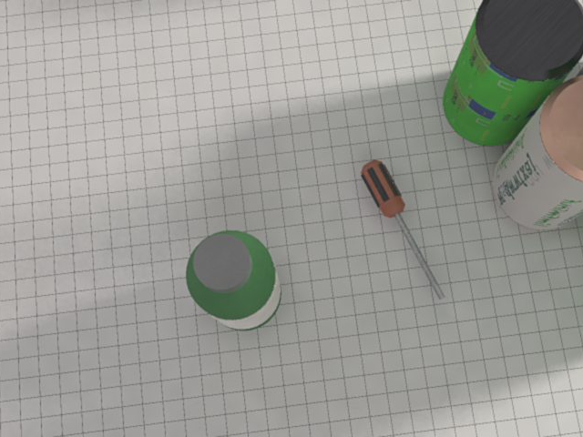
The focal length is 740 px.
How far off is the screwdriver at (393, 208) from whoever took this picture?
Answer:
~50.5 centimetres
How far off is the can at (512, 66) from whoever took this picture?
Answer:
~41.6 centimetres
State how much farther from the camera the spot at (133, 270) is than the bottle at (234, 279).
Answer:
~13.3 centimetres
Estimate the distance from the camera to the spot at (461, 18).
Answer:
~55.6 centimetres
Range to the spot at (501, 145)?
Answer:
~53.2 centimetres
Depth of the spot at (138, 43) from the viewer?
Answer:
~56.0 centimetres
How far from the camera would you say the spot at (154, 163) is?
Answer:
~53.7 centimetres
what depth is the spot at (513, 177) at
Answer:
~47.1 centimetres
